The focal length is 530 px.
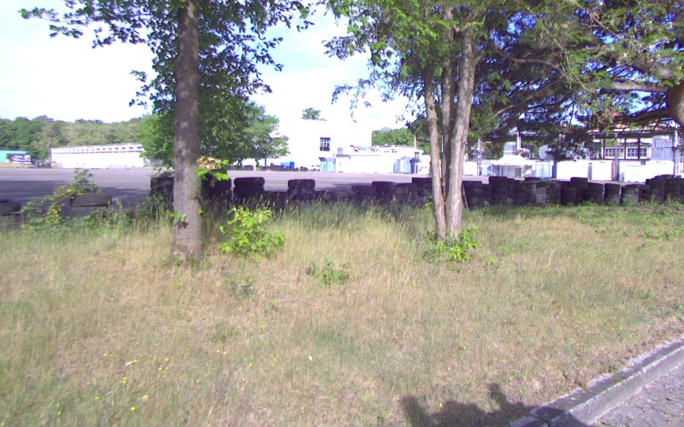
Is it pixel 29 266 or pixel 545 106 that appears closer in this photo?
pixel 29 266

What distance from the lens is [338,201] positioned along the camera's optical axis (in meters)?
10.5

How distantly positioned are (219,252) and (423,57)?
3.45m

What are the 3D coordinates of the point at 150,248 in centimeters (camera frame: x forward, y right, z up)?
(693, -248, -43)

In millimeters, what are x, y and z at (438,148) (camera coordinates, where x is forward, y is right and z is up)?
(7380, 1353, 882)

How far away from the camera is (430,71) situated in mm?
7295

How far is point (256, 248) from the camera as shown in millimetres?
6319

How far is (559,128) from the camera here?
20521 millimetres

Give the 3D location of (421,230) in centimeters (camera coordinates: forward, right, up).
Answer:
(854, 128, -25)

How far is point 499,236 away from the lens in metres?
8.66

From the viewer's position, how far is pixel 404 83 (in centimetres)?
839

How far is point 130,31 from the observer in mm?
5767

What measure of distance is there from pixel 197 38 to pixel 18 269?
3.05 m

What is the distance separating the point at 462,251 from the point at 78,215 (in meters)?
5.95

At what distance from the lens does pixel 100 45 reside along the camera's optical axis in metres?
5.66

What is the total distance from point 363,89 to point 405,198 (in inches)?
263

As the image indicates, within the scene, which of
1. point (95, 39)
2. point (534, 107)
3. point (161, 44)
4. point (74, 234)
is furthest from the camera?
point (534, 107)

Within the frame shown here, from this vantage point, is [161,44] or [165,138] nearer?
[161,44]

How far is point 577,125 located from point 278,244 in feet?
54.5

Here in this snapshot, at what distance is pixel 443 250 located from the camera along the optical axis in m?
6.48

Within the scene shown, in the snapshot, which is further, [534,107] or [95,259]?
[534,107]

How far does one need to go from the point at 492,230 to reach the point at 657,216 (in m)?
5.72

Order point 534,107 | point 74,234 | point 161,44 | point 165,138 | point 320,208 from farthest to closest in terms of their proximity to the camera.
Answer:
point 534,107 → point 320,208 → point 165,138 → point 74,234 → point 161,44
